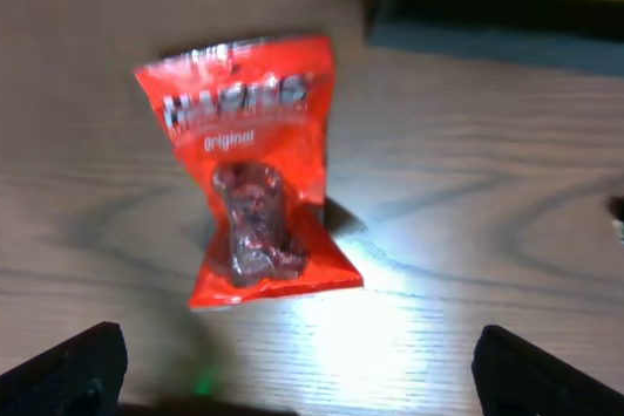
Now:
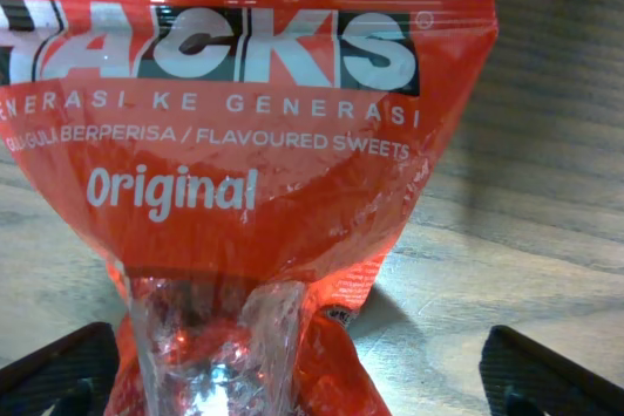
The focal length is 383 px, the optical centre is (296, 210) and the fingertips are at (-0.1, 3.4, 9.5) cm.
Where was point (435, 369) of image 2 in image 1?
[378, 246]
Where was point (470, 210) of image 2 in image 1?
[366, 152]
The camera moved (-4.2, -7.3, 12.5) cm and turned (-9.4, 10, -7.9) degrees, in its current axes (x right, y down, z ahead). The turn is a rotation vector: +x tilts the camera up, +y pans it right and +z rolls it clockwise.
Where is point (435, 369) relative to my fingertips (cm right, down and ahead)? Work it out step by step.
In image 1: (378, 246)
Lens distortion: small
With the camera's turn undone = (378, 246) rotated by (9.4, -10, 7.9) degrees = (309, 189)
Shift in y = 189 - 369 = -180 px
Pixels from centre = 189 - 210 = -21 px
Depth = (focal length * move down - pixels from centre * move ahead) / shift = (383 * (-7.3) - (-21) * 12.5) / (-180) = (-2795.9 - (-262.5)) / (-180) = -2533.4 / (-180) = 14.1 cm
Right of the camera = (x - centre x) * depth / focal length = (435 - 296) * 14.1 / 383 = 5.1 cm
Down from the camera = (y - centre y) * depth / focal length = (369 - 210) * 14.1 / 383 = 5.9 cm
Offset = (right, down, depth) - fingertips = (5.1, 5.9, 14.1) - (-0.1, 3.4, 9.5) = (5.2, 2.5, 4.6) cm
Between the fingers? no
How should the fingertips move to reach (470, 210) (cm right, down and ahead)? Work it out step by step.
In image 1: (366, 152)
Lens distortion: small
With the camera's turn undone = (366, 152) rotated by (9.4, -10, 7.9) degrees = (312, 93)
Shift in x = 312 - 470 = -158 px
Pixels from centre = 312 - 296 = 16 px
Depth = (focal length * move right - pixels from centre * move ahead) / shift = (383 * (-4.2) - 16 * 12.5) / (-158) = (-1608.6 - 200) / (-158) = -1808.6 / (-158) = 11.4 cm
Right of the camera = (x - centre x) * depth / focal length = (470 - 296) * 11.4 / 383 = 5.2 cm
Down from the camera = (y - centre y) * depth / focal length = (210 - 210) * 11.4 / 383 = 0.0 cm
Offset = (right, down, depth) - fingertips = (5.2, 0.0, 11.4) - (-0.1, 3.4, 9.5) = (5.3, -3.4, 1.9) cm
Between the fingers? no
